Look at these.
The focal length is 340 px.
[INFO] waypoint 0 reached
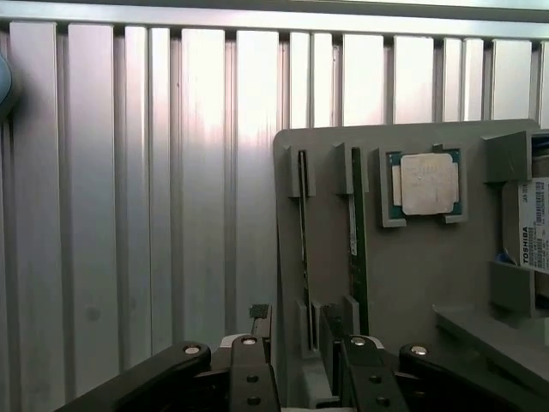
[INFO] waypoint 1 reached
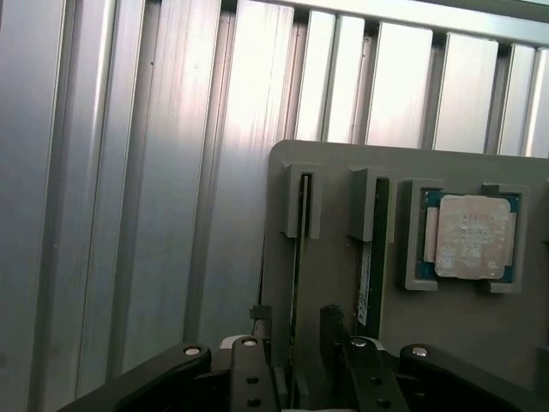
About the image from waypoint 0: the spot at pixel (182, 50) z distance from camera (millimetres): 245
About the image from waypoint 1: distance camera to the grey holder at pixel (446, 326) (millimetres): 188
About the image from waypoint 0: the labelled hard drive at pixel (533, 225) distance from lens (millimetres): 222
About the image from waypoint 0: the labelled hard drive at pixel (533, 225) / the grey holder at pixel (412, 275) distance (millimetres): 85
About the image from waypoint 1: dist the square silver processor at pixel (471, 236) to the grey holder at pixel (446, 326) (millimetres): 54
